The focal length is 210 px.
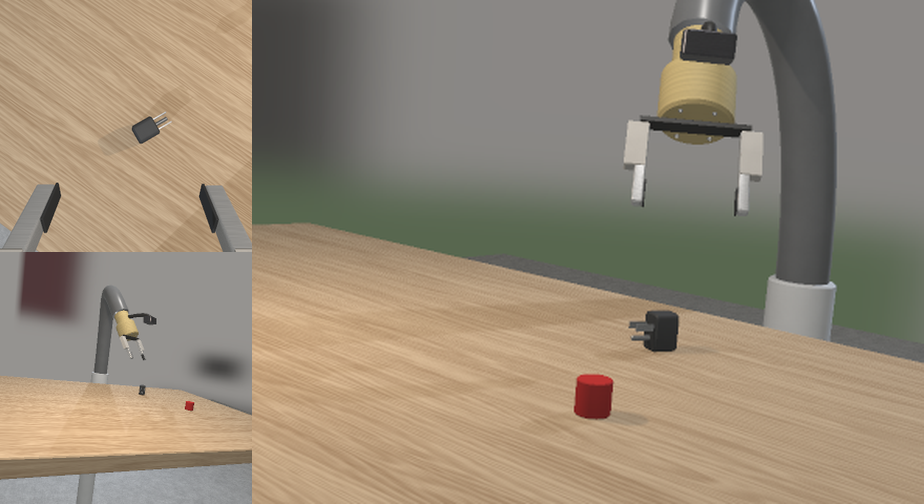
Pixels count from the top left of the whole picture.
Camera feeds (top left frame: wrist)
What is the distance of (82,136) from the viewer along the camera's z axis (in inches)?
10.58

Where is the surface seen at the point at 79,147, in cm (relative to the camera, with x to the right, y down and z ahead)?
(-5.7, 2.6, 26.7)

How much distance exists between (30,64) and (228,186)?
0.971 ft

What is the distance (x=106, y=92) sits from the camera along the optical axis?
0.898 ft

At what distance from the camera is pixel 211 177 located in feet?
0.856

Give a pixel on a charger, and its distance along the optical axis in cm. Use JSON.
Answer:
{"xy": [147, 128], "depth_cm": 23.2}

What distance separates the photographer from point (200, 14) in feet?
0.926

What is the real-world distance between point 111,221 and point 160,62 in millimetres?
208

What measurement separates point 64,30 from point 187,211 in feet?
0.917

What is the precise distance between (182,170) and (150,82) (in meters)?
0.119

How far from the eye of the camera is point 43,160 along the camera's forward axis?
267mm

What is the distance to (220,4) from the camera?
28.3 centimetres

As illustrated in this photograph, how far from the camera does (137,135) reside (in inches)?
9.13

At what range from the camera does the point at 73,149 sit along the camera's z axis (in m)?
0.267

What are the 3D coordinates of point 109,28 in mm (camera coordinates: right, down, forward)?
(-22, -129, 282)
